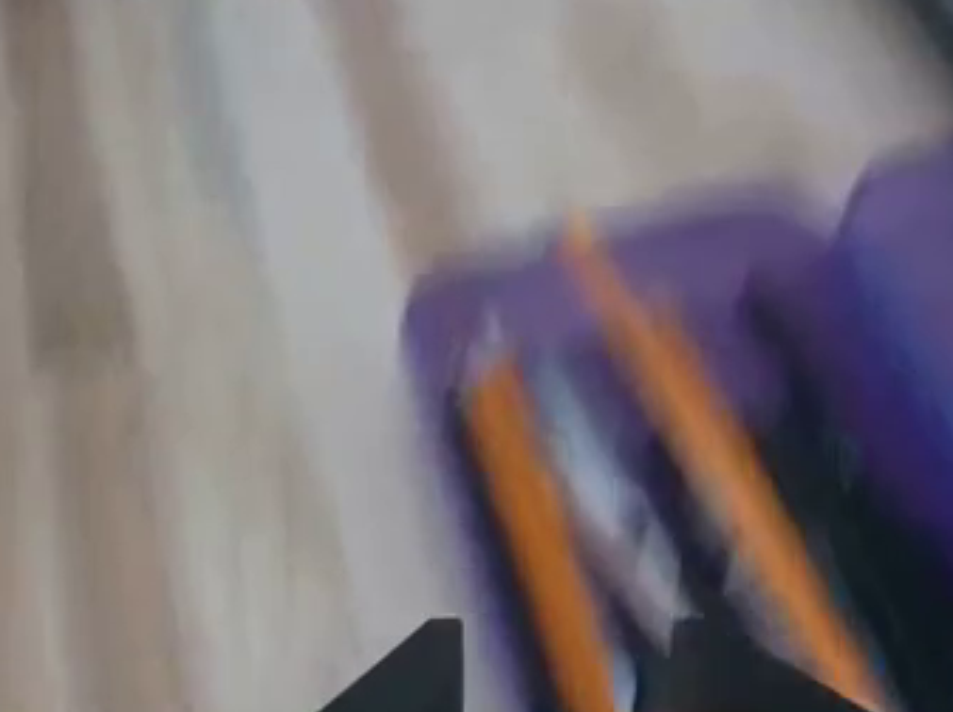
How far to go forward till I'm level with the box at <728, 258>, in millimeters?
roughly 208mm
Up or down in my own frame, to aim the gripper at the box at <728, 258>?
up
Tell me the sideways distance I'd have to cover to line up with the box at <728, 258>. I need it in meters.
right by 0.07m
